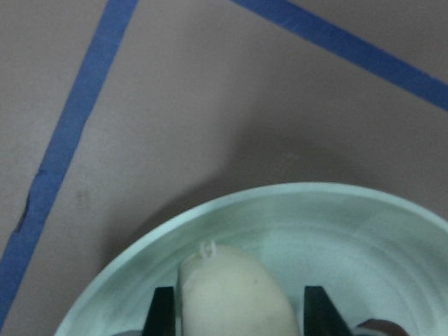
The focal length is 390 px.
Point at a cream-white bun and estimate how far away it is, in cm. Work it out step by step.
Position in the image: (227, 297)
Edge pixels: (180, 305), (291, 305)
Apparent span = 291 - 180 = 111 px
Physical span ≈ 3.9 cm
Depth = focal length * physical span / apparent span = 390 * 3.9 / 111 = 13.7 cm
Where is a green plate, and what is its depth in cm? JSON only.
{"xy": [359, 233], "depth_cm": 16.1}
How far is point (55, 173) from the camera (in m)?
0.15
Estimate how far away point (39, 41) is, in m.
0.14
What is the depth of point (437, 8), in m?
0.16
